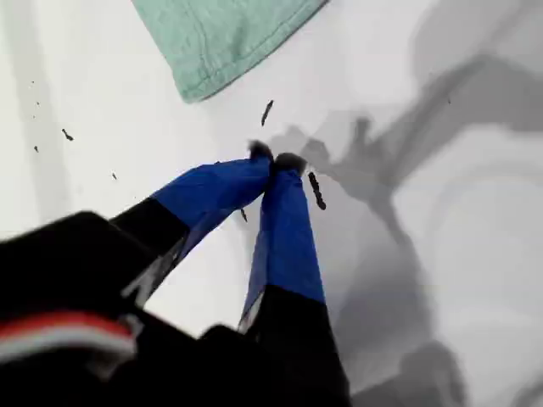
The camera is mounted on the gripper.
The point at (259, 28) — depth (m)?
Roughly 0.193 m.
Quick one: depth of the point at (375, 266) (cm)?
Roughly 18.5 cm.
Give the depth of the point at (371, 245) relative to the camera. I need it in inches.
Roughly 7.3 in.
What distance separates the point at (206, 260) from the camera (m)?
Roughly 0.234 m.
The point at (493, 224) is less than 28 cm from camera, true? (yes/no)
Yes.
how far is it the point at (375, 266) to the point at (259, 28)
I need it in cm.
Roughly 12.1 cm.
